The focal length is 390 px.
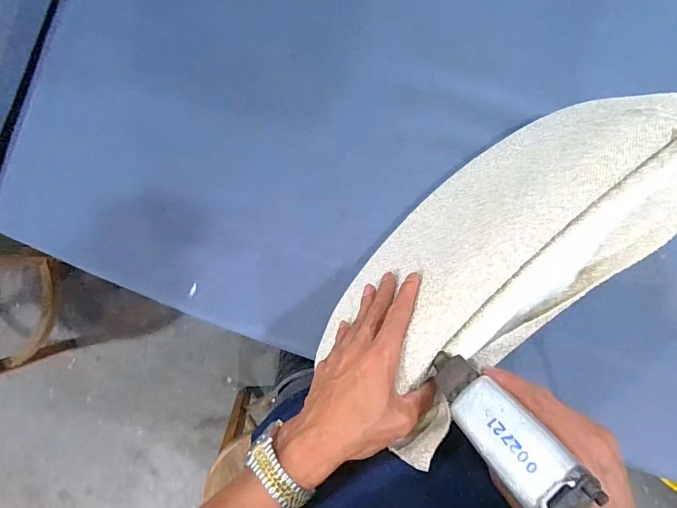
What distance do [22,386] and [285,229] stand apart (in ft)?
4.233

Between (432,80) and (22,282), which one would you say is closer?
(432,80)

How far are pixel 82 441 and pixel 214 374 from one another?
486 mm

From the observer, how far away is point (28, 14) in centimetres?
49.2

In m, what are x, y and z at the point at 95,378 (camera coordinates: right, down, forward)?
(-0.755, 0.391, 1.306)

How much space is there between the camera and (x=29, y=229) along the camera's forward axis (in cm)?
53.6

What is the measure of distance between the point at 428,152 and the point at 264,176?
0.212m

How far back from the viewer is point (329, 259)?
1.664ft

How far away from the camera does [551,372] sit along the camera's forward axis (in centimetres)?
48.6

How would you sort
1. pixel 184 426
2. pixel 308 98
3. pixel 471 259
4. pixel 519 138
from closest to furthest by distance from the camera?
1. pixel 471 259
2. pixel 519 138
3. pixel 308 98
4. pixel 184 426

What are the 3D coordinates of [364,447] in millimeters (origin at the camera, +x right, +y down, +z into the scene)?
(20, 143, 289)

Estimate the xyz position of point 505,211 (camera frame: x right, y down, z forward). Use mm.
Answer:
(148, -38, 331)

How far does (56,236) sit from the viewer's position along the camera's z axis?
0.539 metres

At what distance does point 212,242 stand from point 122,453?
3.860 feet

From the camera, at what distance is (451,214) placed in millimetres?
400

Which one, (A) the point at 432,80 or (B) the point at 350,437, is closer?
(B) the point at 350,437

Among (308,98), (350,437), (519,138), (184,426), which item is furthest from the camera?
(184,426)

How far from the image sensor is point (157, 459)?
4.314 ft

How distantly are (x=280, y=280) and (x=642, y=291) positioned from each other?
0.478 meters

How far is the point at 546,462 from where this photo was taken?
212mm

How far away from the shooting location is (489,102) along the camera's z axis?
0.496 metres

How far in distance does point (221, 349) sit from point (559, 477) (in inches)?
46.88

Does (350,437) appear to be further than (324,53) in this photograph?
No
